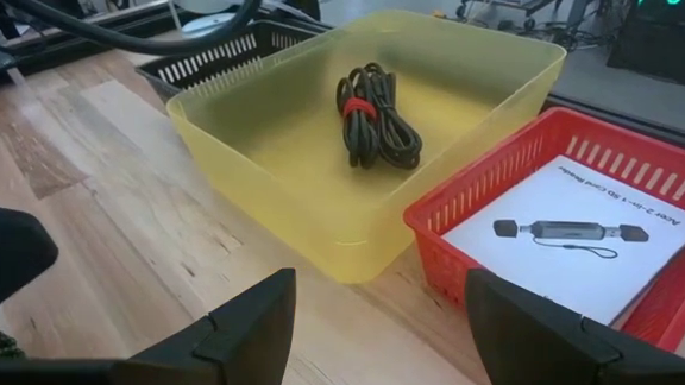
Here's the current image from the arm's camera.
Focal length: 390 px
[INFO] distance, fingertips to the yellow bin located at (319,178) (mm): 204
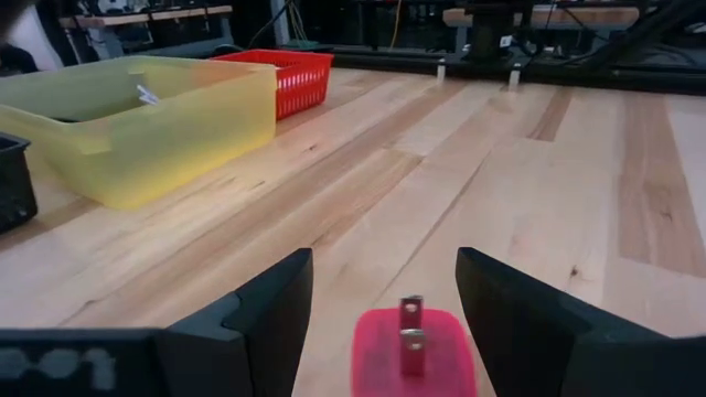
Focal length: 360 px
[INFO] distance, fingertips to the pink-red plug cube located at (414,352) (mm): 27
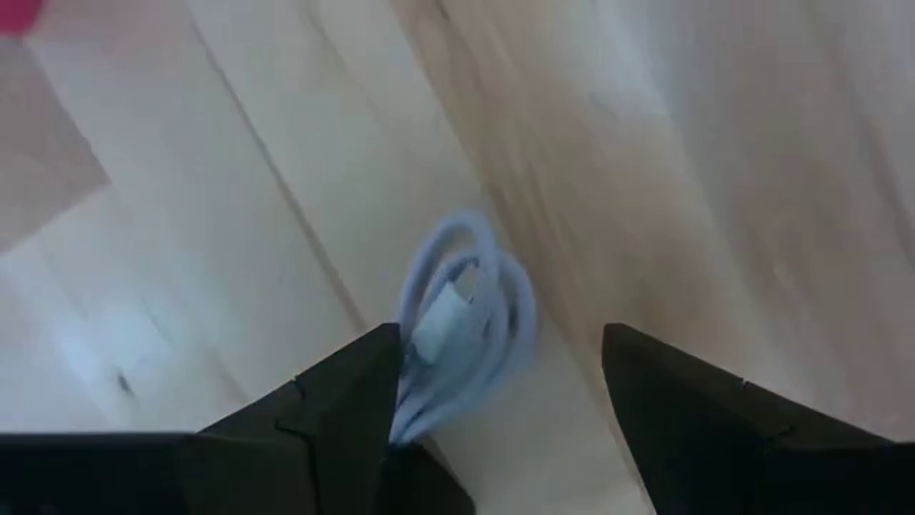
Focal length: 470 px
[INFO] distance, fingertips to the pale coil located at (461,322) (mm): 12
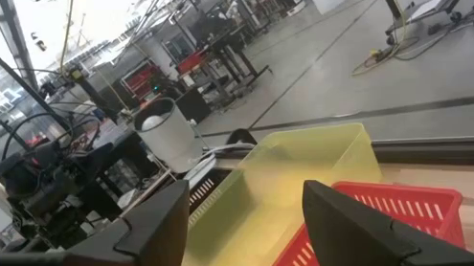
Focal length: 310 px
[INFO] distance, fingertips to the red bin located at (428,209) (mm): 203
